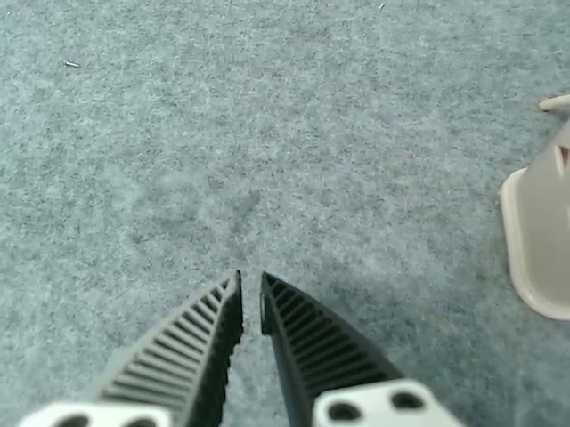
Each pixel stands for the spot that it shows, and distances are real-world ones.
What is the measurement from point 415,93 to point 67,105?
169mm

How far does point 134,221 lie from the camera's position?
0.568 ft

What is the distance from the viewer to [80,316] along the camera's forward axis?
0.158m

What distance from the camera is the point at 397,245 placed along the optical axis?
164 mm

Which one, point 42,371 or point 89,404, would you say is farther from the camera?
point 42,371

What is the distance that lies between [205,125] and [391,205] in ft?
0.307

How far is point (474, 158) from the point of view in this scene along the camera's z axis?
180 millimetres

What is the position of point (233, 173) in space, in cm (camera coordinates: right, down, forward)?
(-1.9, -1.6, 18.1)

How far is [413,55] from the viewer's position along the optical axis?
206mm

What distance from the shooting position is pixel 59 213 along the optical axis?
0.573ft

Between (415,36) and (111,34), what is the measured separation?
161 millimetres

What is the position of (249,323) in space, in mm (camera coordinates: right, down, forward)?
(-10, 44, 155)

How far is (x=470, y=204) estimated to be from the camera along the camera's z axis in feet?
0.561

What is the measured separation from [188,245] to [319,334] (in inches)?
3.42

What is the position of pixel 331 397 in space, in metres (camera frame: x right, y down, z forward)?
(0.010, 0.033, 0.072)

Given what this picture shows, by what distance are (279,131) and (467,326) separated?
11.3 cm

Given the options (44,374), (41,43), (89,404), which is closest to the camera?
(89,404)

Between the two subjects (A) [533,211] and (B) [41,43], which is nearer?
(A) [533,211]

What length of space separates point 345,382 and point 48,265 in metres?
0.137

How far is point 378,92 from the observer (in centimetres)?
19.7

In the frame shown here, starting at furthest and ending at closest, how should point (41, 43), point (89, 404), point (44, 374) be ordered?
point (41, 43), point (44, 374), point (89, 404)

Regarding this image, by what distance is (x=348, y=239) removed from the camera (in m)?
0.166

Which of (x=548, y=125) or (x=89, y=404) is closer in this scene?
(x=89, y=404)
